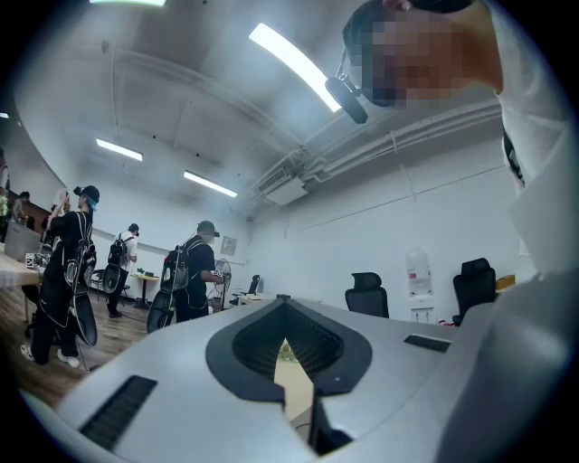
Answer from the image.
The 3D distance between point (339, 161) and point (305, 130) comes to 0.9 m.
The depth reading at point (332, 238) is 2.4 m.
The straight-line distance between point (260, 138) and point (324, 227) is 2.0 m.
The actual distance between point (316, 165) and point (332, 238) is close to 1.4 m.
